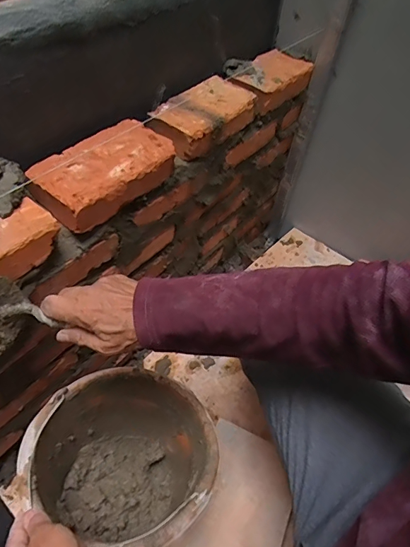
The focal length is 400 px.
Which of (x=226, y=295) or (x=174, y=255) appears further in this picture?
(x=174, y=255)

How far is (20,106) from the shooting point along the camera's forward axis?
46.4 centimetres

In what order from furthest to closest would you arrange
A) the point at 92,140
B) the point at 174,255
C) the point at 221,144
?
the point at 174,255, the point at 221,144, the point at 92,140

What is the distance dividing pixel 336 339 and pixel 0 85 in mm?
439

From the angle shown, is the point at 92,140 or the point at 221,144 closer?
the point at 92,140

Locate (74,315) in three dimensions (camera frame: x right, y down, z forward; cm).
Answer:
(-13.5, 4.4, 41.3)

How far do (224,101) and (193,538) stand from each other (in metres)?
0.694

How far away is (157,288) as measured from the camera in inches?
17.01

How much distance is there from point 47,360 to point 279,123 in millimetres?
613

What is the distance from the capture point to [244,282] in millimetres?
406

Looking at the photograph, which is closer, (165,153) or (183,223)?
(165,153)

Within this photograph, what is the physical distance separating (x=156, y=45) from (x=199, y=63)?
11.4 centimetres

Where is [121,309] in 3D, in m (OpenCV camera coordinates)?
(-0.089, 0.038, 0.421)

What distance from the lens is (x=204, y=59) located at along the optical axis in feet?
2.252

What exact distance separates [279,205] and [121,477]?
2.399 ft

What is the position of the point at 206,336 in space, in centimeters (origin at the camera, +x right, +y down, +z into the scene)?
(0.2, 6.5, 41.5)

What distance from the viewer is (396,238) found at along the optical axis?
100.1 cm

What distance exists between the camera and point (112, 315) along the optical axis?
1.372ft

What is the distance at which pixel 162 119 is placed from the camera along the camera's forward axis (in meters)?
0.605

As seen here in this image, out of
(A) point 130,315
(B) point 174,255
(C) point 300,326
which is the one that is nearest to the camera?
(C) point 300,326

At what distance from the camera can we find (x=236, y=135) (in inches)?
26.85

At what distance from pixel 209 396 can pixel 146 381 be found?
7.37 inches

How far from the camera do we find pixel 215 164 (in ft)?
2.250
